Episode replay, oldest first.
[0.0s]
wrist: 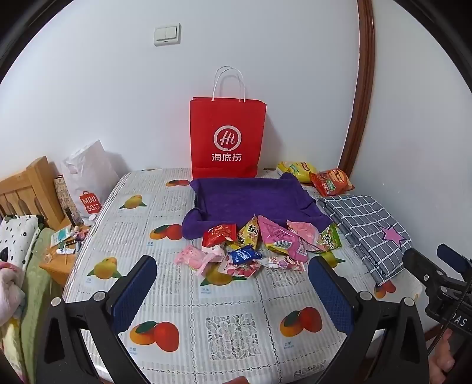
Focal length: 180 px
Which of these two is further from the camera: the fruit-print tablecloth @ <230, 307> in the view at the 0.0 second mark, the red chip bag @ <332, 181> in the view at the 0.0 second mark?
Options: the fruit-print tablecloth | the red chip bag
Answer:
the red chip bag
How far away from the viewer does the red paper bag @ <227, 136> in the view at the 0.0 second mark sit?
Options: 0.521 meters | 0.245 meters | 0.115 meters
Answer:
0.521 meters
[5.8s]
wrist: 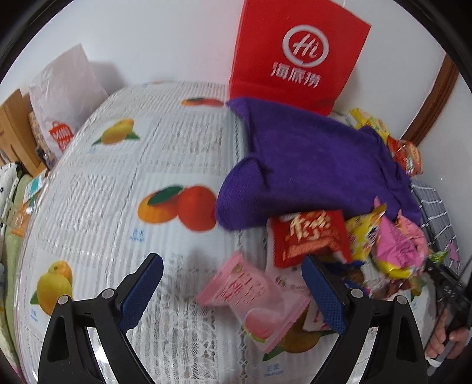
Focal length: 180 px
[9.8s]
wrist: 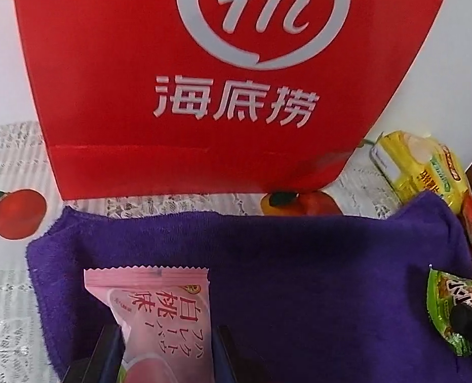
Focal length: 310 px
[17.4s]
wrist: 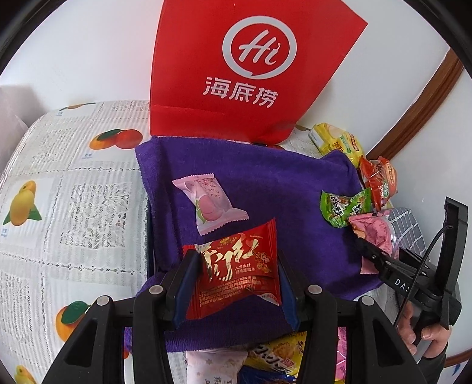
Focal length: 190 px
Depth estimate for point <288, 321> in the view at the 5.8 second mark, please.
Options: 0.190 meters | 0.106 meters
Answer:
0.106 meters
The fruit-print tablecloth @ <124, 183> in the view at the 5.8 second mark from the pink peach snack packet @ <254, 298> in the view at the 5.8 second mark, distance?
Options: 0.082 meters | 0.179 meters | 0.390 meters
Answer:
0.179 meters
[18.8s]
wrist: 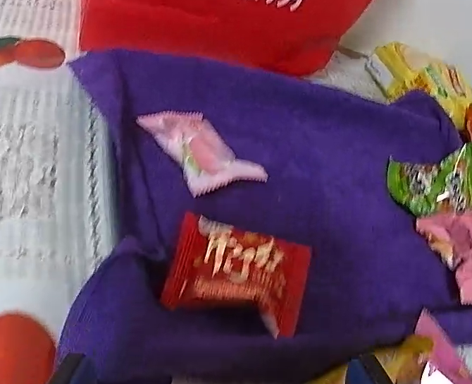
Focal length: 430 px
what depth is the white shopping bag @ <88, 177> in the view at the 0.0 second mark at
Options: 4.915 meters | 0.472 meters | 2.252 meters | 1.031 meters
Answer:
0.472 meters
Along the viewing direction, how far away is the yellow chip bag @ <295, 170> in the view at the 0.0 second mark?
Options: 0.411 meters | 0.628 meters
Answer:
0.628 meters
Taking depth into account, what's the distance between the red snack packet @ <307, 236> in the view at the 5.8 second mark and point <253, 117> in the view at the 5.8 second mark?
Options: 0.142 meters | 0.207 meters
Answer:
0.207 meters
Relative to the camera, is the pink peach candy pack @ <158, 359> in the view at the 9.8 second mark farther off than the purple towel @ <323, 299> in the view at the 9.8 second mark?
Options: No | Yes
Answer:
No
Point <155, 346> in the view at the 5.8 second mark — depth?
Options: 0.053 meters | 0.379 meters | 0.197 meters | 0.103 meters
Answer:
0.103 meters
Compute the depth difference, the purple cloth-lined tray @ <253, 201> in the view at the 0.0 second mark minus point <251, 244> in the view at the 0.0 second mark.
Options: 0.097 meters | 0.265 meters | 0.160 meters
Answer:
0.160 meters
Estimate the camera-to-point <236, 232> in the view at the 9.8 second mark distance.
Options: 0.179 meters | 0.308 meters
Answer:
0.179 meters
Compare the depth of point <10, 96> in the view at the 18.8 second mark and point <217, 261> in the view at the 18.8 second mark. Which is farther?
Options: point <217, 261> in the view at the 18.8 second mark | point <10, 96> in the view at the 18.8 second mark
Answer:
point <10, 96> in the view at the 18.8 second mark
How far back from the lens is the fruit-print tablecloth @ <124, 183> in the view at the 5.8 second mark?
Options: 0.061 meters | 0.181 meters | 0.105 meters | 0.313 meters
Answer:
0.181 meters
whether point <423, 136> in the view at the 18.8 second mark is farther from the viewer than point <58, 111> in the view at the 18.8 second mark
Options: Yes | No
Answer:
Yes
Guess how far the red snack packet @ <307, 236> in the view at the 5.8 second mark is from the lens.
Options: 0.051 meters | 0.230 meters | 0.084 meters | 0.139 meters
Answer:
0.139 meters
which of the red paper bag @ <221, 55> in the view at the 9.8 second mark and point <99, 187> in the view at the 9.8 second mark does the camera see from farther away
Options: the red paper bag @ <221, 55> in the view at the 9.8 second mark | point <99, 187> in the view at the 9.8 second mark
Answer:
point <99, 187> in the view at the 9.8 second mark
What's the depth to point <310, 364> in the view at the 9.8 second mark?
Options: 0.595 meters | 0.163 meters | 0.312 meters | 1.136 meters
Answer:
0.163 meters
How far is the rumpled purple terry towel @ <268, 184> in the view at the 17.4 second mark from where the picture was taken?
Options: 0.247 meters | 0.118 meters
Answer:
0.247 meters
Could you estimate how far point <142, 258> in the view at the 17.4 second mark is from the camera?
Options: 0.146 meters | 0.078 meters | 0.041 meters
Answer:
0.146 meters
